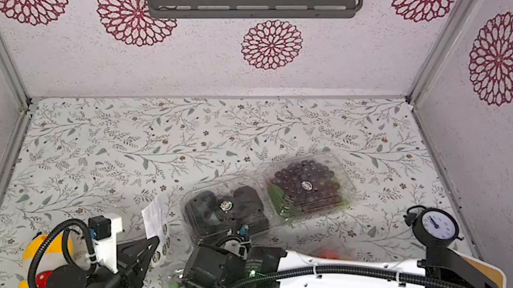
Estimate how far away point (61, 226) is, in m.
0.57
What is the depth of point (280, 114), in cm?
120.3
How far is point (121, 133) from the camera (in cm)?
116.1
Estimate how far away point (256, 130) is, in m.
1.17
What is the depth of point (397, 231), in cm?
96.6
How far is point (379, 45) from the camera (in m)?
1.15
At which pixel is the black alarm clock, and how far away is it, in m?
(433, 228), 0.942 m
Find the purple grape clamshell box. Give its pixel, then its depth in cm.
(301, 189), 94.3 cm
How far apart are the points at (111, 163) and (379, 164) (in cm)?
70.9
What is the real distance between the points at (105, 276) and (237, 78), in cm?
74.5
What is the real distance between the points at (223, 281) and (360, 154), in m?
0.67
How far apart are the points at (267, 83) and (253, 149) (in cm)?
24.1
